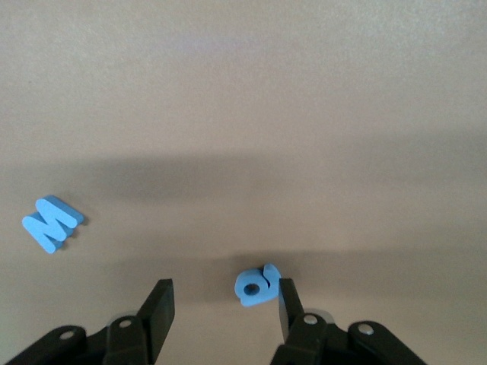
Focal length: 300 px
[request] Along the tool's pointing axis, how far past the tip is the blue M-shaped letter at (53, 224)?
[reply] 51 mm.
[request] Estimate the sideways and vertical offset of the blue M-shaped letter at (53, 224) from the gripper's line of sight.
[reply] 127 mm left, then 25 mm up.
